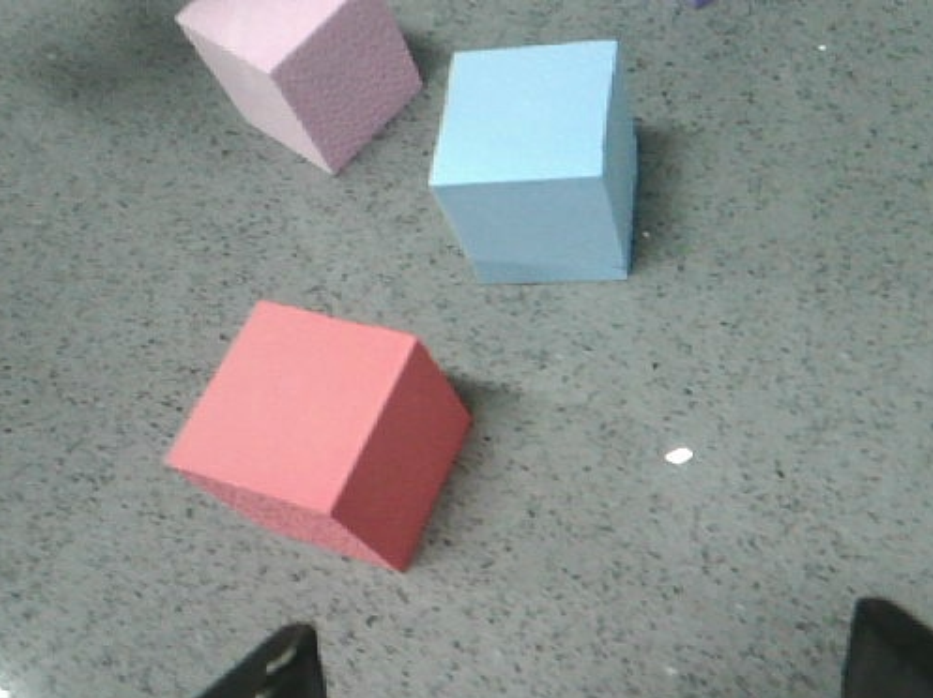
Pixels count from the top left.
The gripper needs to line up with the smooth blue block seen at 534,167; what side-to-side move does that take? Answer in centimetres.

2 to the left

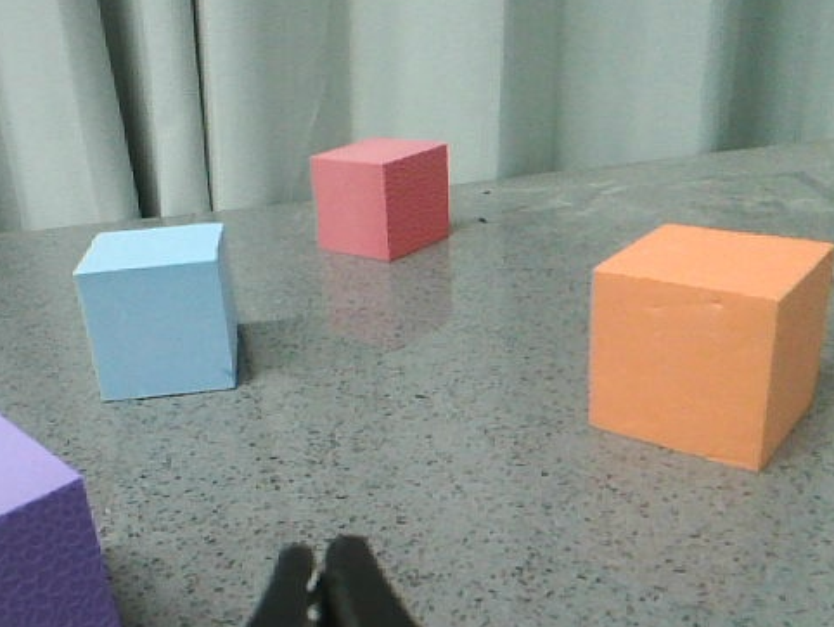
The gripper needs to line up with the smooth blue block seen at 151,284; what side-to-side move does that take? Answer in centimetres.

7 to the left

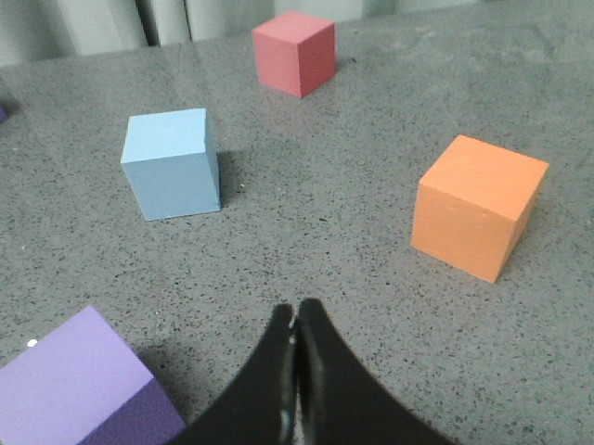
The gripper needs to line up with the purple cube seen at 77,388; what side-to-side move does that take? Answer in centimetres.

10 to the left

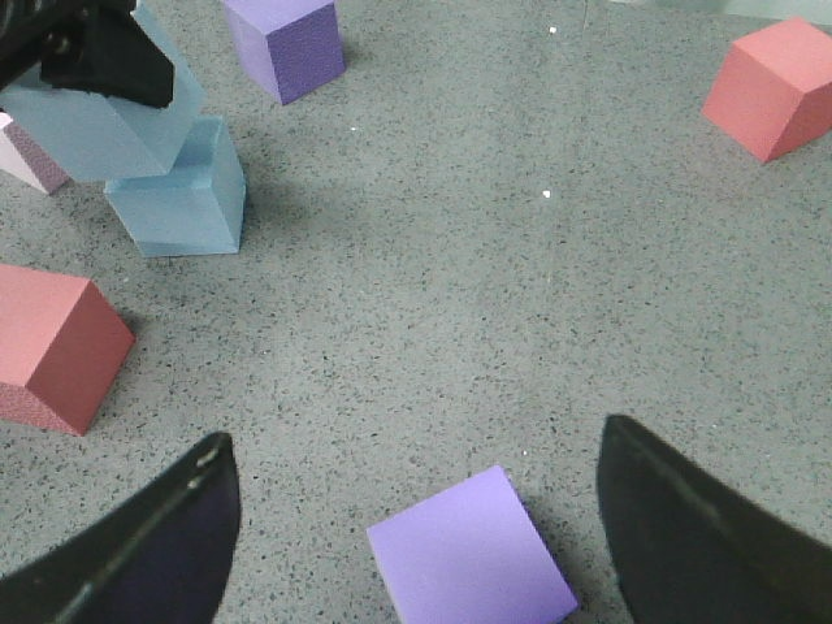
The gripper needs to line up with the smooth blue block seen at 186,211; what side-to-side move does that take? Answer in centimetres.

14 to the left

